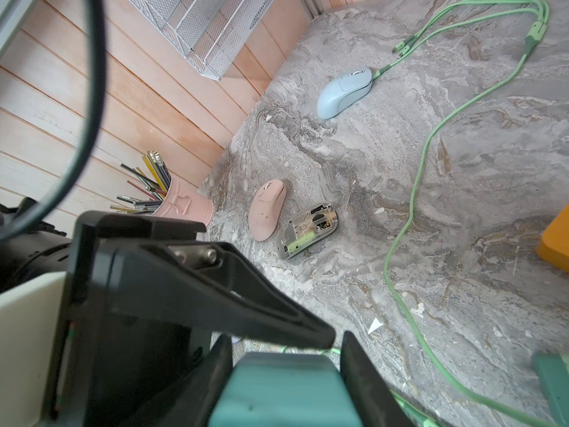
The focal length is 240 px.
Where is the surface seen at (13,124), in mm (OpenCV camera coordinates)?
(-538, -165, 476)

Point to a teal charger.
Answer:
[283,391]

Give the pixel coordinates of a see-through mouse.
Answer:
(308, 229)

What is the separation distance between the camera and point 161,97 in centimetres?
57.9

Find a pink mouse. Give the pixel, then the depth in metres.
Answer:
(267, 209), 0.411 metres

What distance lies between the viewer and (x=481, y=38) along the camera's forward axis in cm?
32.2

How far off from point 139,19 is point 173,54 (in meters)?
0.079

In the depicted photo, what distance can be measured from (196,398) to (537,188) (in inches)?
12.64

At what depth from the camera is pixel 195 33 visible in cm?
50.4

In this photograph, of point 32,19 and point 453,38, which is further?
point 32,19

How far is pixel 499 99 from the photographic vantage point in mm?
278

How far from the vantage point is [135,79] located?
1.768 feet

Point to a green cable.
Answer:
(411,209)

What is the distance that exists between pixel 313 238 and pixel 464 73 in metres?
0.294

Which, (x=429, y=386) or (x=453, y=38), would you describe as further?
(x=453, y=38)

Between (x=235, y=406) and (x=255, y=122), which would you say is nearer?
(x=235, y=406)

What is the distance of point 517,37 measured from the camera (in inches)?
11.56

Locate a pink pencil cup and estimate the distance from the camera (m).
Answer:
[180,203], 0.515 m

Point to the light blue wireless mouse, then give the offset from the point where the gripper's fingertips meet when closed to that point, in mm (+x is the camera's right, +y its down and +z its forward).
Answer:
(344, 92), offset (103, -245, 313)

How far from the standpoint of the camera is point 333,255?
1.095ft

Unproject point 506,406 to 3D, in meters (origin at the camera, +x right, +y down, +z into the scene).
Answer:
(0.177, 0.142, 0.189)

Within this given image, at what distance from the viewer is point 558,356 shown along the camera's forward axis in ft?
0.549

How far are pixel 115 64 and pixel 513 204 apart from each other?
714 millimetres
